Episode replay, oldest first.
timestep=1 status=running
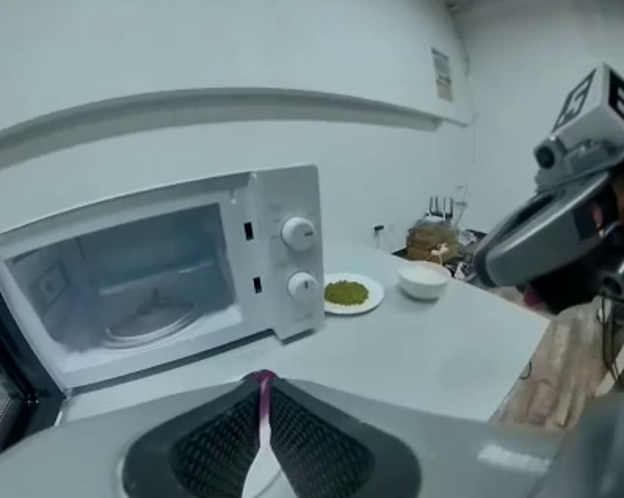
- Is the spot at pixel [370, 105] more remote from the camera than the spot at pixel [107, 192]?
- yes
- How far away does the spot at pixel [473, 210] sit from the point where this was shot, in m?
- 3.00 m
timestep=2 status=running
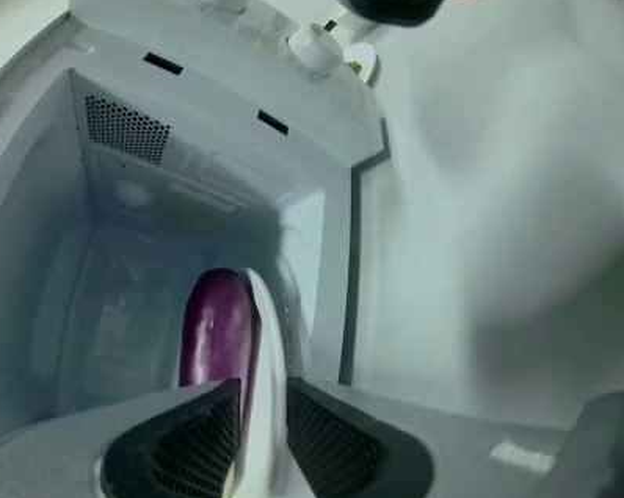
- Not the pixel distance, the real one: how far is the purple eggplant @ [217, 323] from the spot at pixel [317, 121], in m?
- 0.16 m
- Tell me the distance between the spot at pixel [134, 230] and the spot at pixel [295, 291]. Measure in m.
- 0.26 m
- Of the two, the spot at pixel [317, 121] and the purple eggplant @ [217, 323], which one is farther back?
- the spot at pixel [317, 121]
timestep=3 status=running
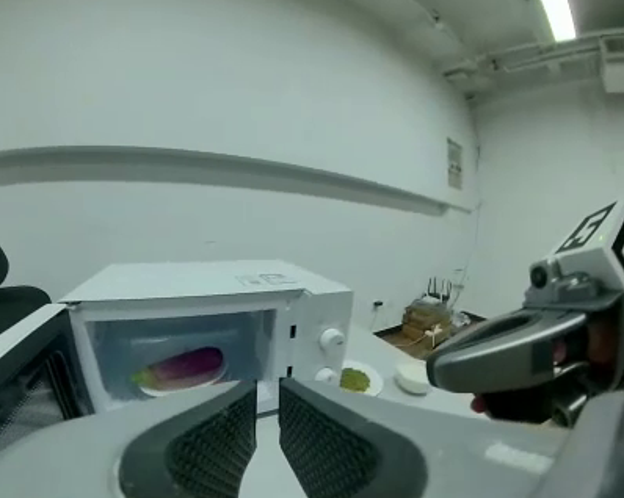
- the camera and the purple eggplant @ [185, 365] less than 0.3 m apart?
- no
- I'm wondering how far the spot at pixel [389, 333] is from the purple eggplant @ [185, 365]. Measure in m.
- 2.46 m
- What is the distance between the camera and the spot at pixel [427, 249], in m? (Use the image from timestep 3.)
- 2.63 m
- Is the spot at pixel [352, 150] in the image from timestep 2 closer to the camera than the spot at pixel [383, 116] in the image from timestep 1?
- yes
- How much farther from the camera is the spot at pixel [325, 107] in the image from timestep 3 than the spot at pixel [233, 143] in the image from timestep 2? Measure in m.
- 1.40 m
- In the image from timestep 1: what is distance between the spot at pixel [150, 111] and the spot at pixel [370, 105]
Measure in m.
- 1.63 m
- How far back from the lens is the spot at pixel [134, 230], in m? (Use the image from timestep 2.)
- 0.27 m
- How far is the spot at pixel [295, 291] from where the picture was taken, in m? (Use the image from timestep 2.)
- 0.17 m
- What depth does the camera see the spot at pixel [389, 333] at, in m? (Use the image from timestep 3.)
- 2.46 m
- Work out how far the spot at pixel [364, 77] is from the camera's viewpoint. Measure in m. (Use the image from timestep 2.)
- 0.26 m
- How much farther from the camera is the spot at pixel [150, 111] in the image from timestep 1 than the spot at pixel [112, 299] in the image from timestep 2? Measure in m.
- 0.72 m
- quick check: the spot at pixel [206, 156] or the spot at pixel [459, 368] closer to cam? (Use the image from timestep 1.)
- the spot at pixel [459, 368]
